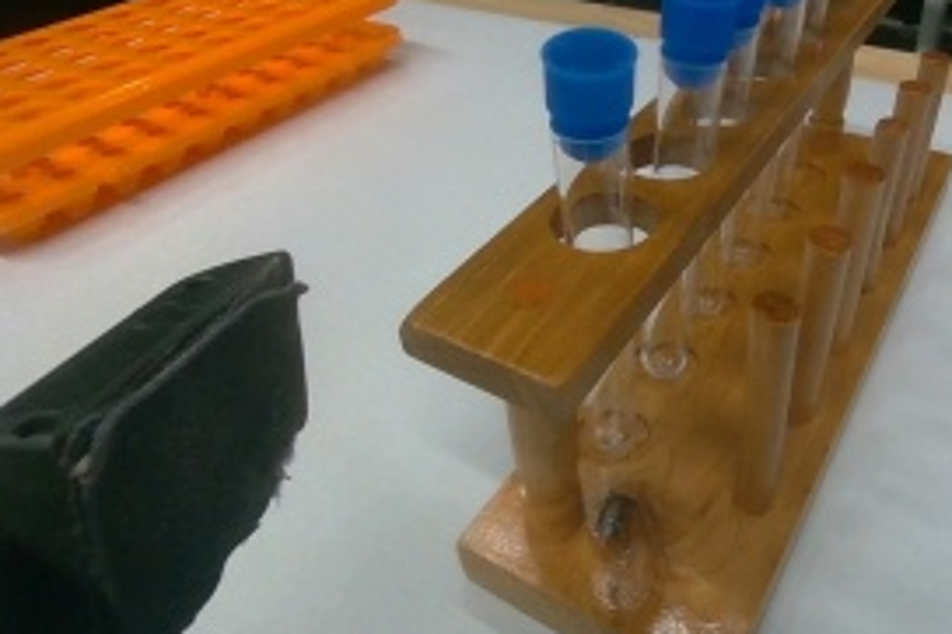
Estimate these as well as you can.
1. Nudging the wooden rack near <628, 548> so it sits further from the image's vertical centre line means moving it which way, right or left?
right
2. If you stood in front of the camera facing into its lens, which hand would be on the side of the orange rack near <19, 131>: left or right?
right
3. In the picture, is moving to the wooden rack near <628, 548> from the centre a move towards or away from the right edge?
towards
